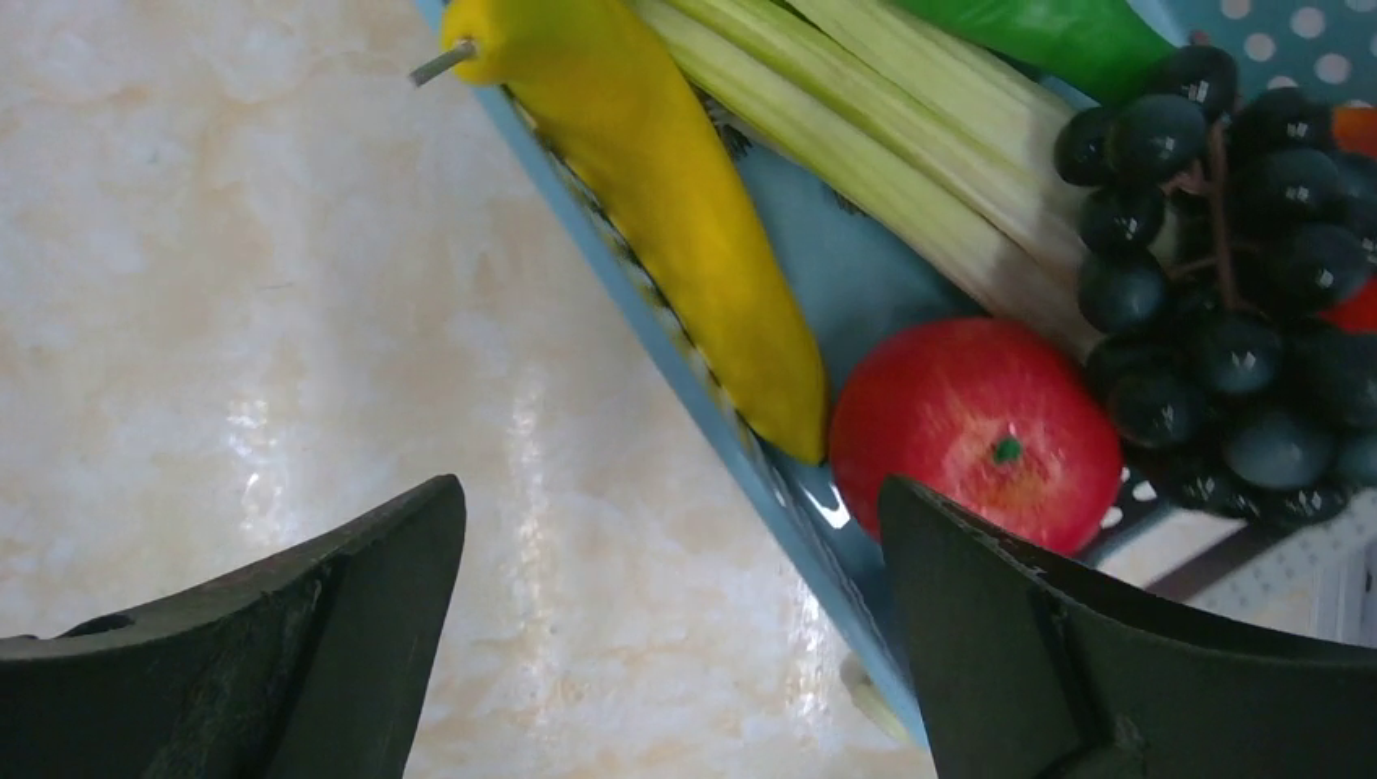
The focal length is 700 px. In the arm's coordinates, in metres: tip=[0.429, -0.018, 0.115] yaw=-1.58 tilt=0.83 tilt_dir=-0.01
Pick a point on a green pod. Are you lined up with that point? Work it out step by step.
Green pod: at (1087, 41)
Spot straight below the gripper: (674, 442)
Error right in the picture: about 0.102 m
Error up in the picture: about 0.107 m
Picture right, in the arm's axes = (cos(yaw), sin(yaw)) = (cos(-1.58), sin(-1.58)) = (-0.009, -1.000)
Picture up, in the arm's axes = (-sin(yaw), cos(yaw)) = (1.000, -0.009)
Move = error right * picture right + error up * picture up = 0.102 * (-0.009, -1.000) + 0.107 * (1.000, -0.009) = (0.106, -0.103) m
Goal = tip + move = (0.429, -0.018) + (0.106, -0.103) = (0.535, -0.121) m
Length of the move = sqrt(0.106^2 + (-0.103)^2) = 0.148 m
Lined up (within 0.02 m)? 0.148 >= 0.02, so no
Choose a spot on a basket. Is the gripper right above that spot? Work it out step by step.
Basket: at (1298, 44)
Spot straight below the gripper: (674, 442)
Error right in the picture: about 0.183 m
Error up in the picture: about 0.122 m
Picture right, in the arm's axes = (cos(yaw), sin(yaw)) = (cos(-1.58), sin(-1.58)) = (-0.009, -1.000)
Picture up, in the arm's axes = (-sin(yaw), cos(yaw)) = (1.000, -0.009)
Move = error right * picture right + error up * picture up = 0.183 * (-0.009, -1.000) + 0.122 * (1.000, -0.009) = (0.120, -0.184) m
Goal = tip + move = (0.429, -0.018) + (0.120, -0.184) = (0.549, -0.202) m
Length of the move = sqrt(0.120^2 + (-0.184)^2) = 0.220 m
Lined up (within 0.02 m)? 0.220 >= 0.02, so no
